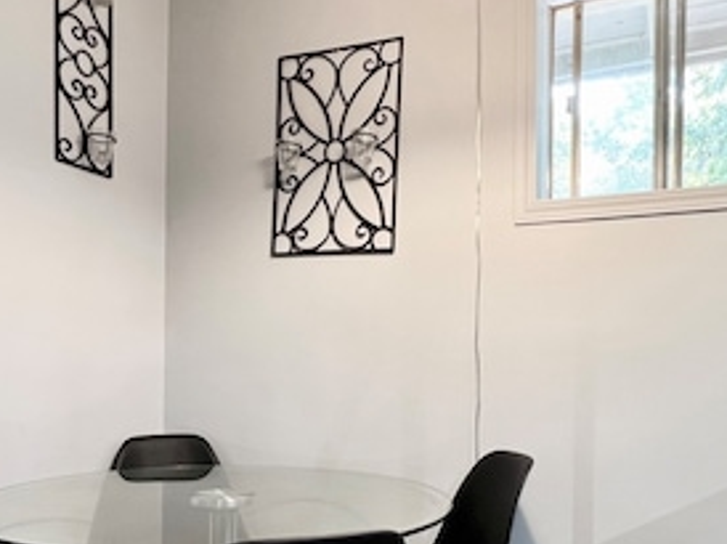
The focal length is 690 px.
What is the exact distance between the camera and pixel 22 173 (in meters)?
2.20

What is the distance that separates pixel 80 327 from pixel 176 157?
82 cm

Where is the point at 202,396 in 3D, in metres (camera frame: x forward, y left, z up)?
(2.63, 0.63, -0.50)

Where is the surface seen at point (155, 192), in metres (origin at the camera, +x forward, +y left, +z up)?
(2.77, 0.82, 0.28)

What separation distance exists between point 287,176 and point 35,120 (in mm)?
830

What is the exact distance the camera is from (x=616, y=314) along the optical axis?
2041 mm

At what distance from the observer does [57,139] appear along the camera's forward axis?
2335 millimetres

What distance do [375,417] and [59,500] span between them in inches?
40.7

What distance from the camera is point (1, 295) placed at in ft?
6.82

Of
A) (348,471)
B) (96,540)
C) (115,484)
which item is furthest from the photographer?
(348,471)

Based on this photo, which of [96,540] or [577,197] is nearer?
[96,540]

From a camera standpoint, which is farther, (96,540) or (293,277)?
(293,277)

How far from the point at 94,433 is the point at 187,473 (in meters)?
0.44

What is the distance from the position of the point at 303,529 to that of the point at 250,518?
0.17m

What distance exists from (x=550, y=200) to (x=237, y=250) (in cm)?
117

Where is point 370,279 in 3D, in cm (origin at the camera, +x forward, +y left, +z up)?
(240, -2, -5)

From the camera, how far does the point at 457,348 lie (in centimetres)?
223

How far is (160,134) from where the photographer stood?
9.27 feet

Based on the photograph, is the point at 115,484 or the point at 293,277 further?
the point at 293,277

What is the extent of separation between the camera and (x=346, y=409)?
7.77 feet

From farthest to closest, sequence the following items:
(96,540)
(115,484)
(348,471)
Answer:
1. (348,471)
2. (115,484)
3. (96,540)

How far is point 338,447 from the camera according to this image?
7.73 feet

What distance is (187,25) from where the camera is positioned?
9.46 ft
